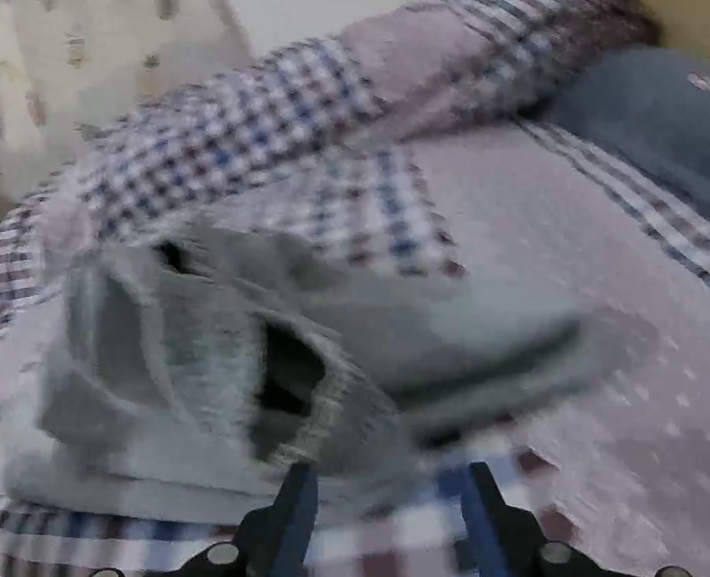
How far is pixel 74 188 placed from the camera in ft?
2.60

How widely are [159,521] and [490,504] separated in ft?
0.83

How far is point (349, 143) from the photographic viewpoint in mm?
796

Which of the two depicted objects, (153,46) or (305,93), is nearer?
(305,93)

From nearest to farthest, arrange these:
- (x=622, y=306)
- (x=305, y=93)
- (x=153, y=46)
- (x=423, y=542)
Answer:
(x=423, y=542), (x=622, y=306), (x=305, y=93), (x=153, y=46)

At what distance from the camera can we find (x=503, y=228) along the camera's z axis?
46.2 centimetres

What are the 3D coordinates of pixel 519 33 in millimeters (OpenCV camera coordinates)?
(296, -514, 664)

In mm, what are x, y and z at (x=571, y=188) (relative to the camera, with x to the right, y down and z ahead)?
(293, -150, 520)

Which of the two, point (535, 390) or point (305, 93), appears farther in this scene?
point (305, 93)

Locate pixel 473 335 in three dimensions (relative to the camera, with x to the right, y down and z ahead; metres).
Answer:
(0.077, 0.030, 0.266)

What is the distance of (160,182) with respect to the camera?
0.80m

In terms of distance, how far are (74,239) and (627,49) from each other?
1.27m

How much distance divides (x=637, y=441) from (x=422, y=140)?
0.70 meters

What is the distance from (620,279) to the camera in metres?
0.34

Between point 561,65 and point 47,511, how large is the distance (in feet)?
3.44

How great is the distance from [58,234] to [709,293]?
115.6 cm

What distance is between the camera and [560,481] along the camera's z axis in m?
0.20

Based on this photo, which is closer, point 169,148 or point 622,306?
point 622,306

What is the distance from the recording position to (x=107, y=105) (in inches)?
43.43

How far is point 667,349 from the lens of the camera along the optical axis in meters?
0.26

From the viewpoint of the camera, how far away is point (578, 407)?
0.24 metres

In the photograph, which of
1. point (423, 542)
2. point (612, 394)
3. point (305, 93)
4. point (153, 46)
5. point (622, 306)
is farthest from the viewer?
point (153, 46)

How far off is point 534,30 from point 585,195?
0.42 meters
